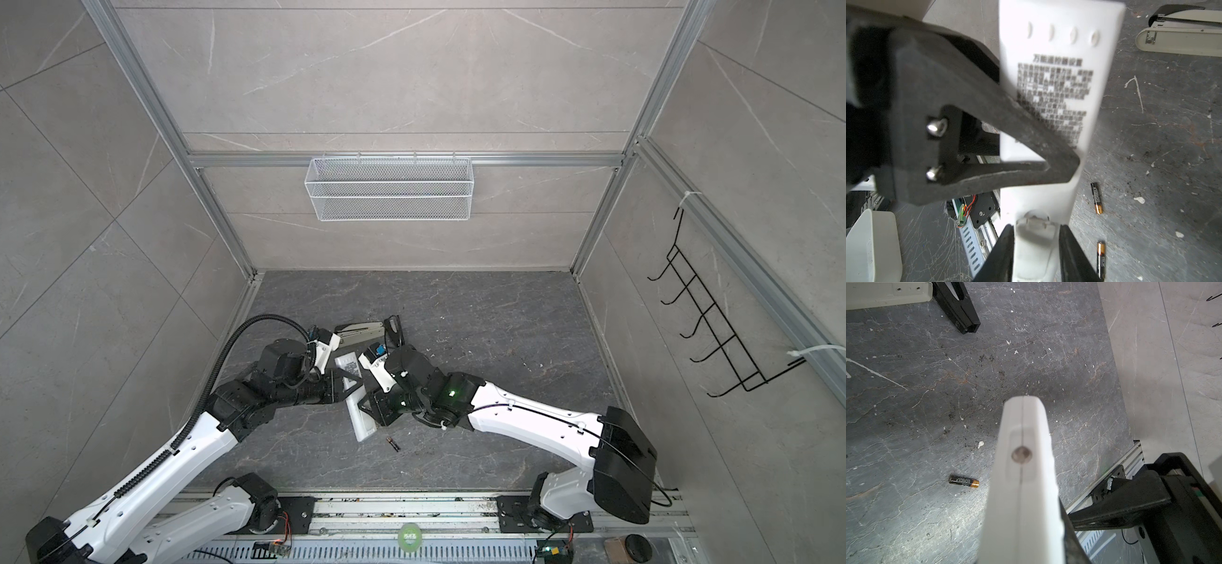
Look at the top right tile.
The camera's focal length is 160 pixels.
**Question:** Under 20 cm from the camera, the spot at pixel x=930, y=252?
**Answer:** no

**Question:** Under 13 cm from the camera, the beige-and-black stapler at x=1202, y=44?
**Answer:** no

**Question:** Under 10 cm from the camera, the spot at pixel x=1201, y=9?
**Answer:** no

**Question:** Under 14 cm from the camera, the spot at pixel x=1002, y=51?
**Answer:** yes

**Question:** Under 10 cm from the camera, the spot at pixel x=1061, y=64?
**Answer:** yes

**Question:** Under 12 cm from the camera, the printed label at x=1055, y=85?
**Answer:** yes

